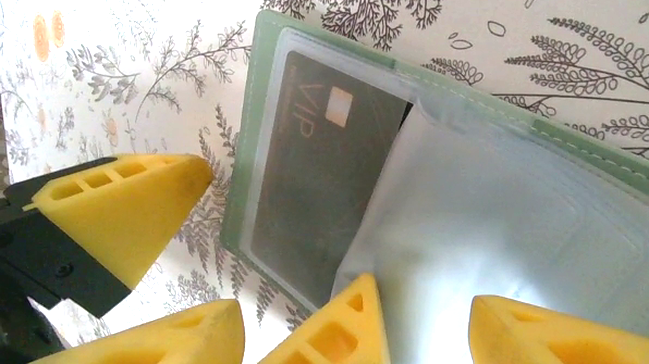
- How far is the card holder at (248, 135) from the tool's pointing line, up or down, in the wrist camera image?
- 0.3 inches up
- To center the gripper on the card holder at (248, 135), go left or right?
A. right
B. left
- B.
